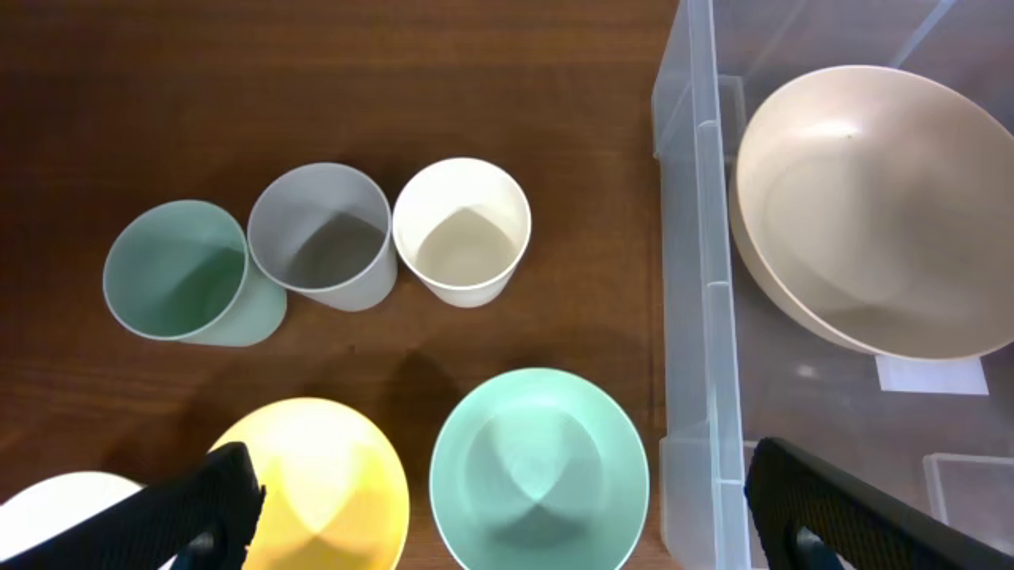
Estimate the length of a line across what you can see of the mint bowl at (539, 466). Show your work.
Physical span ≈ 12.3 cm
Edge pixels: (430, 469), (647, 469)
Apparent span = 647 - 430 = 217 px
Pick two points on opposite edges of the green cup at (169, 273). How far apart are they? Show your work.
Physical span ≈ 8.0 cm
Edge pixels: (103, 273), (262, 273)
Apparent span = 262 - 103 = 159 px
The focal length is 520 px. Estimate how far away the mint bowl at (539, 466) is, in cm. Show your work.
Distance from the camera = focal length · physical span / apparent span = 520 · 12.3 / 217 = 29.5 cm
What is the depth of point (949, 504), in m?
0.322
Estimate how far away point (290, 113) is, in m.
0.400
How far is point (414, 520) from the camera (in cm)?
31.5
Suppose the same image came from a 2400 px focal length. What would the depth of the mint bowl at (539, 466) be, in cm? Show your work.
Distance from the camera = focal length · physical span / apparent span = 2400 · 12.3 / 217 = 136.0 cm
